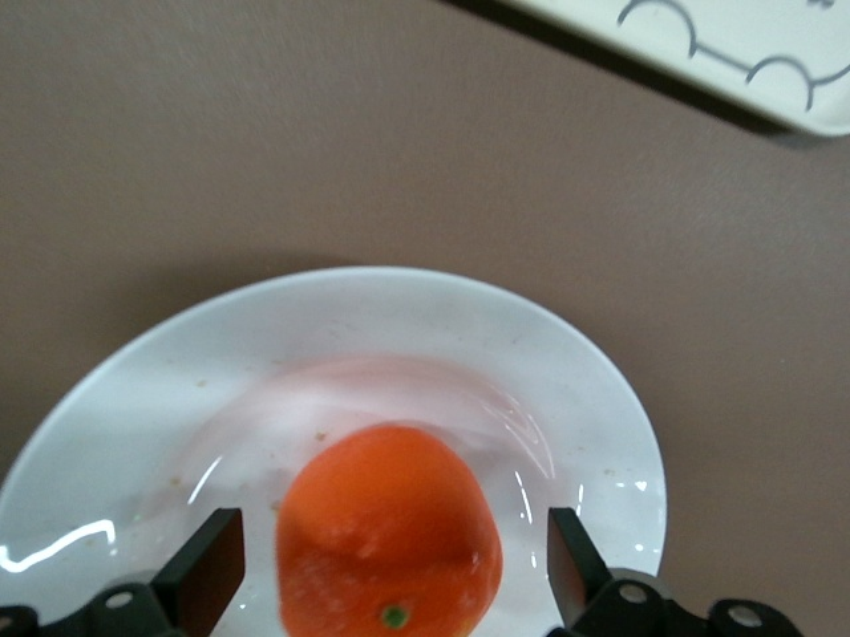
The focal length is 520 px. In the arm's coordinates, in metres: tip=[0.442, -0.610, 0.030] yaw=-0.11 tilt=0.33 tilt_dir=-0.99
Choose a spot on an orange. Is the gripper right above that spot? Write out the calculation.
Orange: pixel (391, 531)
Spot straight below the gripper: (396, 518)
Error right in the image ≈ -0.003 m
Error up in the image ≈ 0.010 m (as if seen from straight overhead; perspective puts the point's pixel below the landing spot)
Image right, in the arm's axes = (cos(yaw), sin(yaw)) = (cos(-0.11), sin(-0.11)) = (0.994, -0.110)
Image up, in the arm's axes = (-sin(yaw), cos(yaw)) = (0.110, 0.994)
Move = error right * image right + error up * image up = -0.003 * (0.994, -0.110) + 0.010 * (0.110, 0.994) = (-0.002, 0.010) m
New position = tip + move = (0.442, -0.610) + (-0.002, 0.010) = (0.440, -0.600) m
Distance to move = sqrt((-0.002)^2 + 0.010^2) = 0.010 m
Lined up (within 0.02 m)? 0.010 < 0.02, so yes
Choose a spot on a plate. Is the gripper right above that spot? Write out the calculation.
Plate: pixel (399, 319)
Spot straight below the gripper: (396, 518)
Error right in the image ≈ 0.006 m
Error up in the image ≈ 0.060 m
Image right, in the arm's axes = (cos(yaw), sin(yaw)) = (cos(-0.11), sin(-0.11)) = (0.994, -0.110)
Image up, in the arm's axes = (-sin(yaw), cos(yaw)) = (0.110, 0.994)
Move = error right * image right + error up * image up = 0.006 * (0.994, -0.110) + 0.060 * (0.110, 0.994) = (0.013, 0.059) m
New position = tip + move = (0.442, -0.610) + (0.013, 0.059) = (0.455, -0.551) m
Distance to move = sqrt(0.013^2 + 0.059^2) = 0.060 m
Lined up (within 0.02 m)? 0.060 >= 0.02, so no
